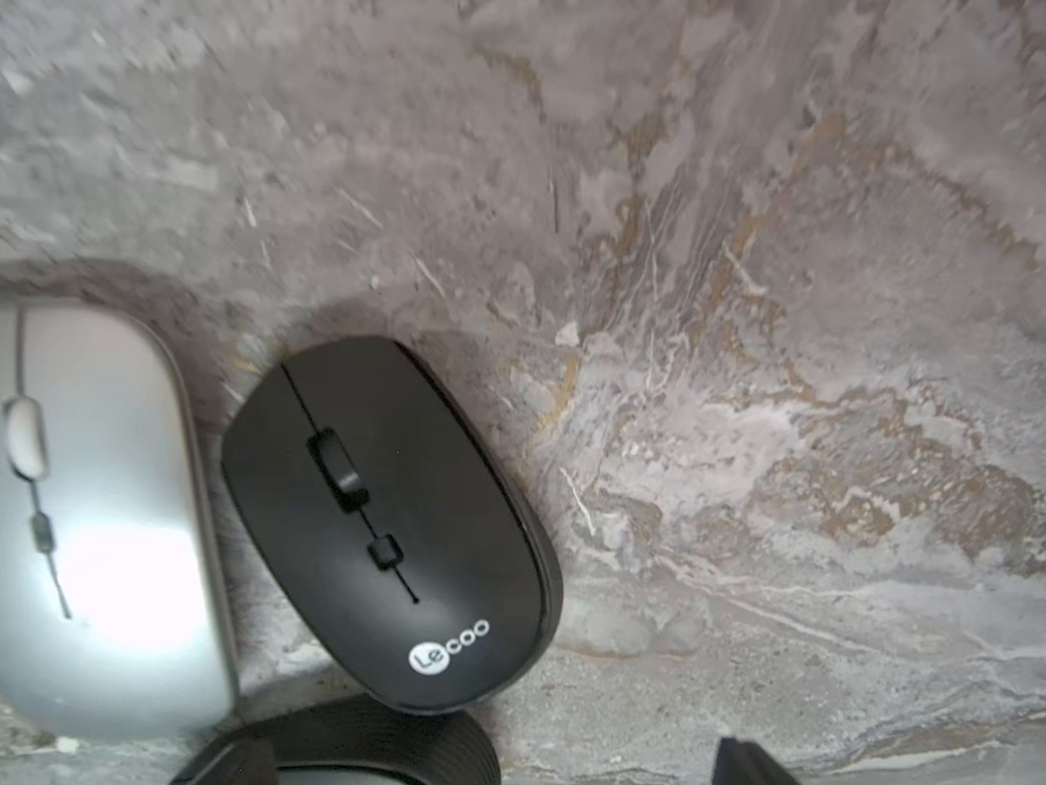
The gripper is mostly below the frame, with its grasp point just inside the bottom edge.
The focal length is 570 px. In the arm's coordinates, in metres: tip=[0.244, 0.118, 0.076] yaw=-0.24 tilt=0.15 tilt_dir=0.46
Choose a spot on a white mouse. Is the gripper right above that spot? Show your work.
White mouse: pixel (48, 453)
Spot straight below the gripper: (482, 616)
Error right in the picture ≈ -0.088 m
Error up in the picture ≈ 0.038 m
Picture right, in the arm's axes = (cos(yaw), sin(yaw)) = (cos(-0.24), sin(-0.24)) = (0.971, -0.238)
Picture up, in the arm's axes = (-sin(yaw), cos(yaw)) = (0.238, 0.971)
Move = error right × picture right + error up × picture up = -0.088 × (0.971, -0.238) + 0.038 × (0.238, 0.971) = (-0.076, 0.058) m
Target = tip + move = (0.244, 0.118) + (-0.076, 0.058) = (0.168, 0.176) m
Distance to move = √((-0.076)² + 0.058²) = 0.096 m
Lined up (within 0.02 m)? 0.096 ≥ 0.02, so no
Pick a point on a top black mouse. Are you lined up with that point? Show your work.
Top black mouse: pixel (404, 545)
Spot straight below the gripper: (482, 616)
Error right in the picture ≈ -0.016 m
Error up in the picture ≈ 0.017 m
Picture right, in the arm's axes = (cos(yaw), sin(yaw)) = (cos(-0.24), sin(-0.24)) = (0.971, -0.238)
Picture up, in the arm's axes = (-sin(yaw), cos(yaw)) = (0.238, 0.971)
Move = error right × picture right + error up × picture up = -0.016 × (0.971, -0.238) + 0.017 × (0.238, 0.971) = (-0.011, 0.020) m
Target = tip + move = (0.244, 0.118) + (-0.011, 0.020) = (0.233, 0.138) m
Distance to move = √((-0.011)² + 0.020²) = 0.023 m
Lined up (within 0.02 m)? 0.023 ≥ 0.02, so no
